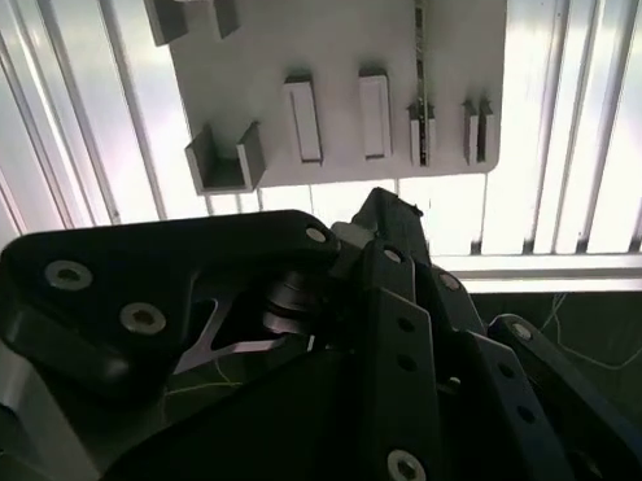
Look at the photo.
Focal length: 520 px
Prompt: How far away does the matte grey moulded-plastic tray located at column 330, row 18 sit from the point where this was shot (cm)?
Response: Estimated at 30.9 cm.

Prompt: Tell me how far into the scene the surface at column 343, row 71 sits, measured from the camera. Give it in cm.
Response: It's about 32.3 cm away.

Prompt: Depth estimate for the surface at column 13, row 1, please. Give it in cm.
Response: Its depth is about 33.3 cm.

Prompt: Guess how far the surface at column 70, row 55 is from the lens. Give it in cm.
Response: Approximately 34.7 cm.

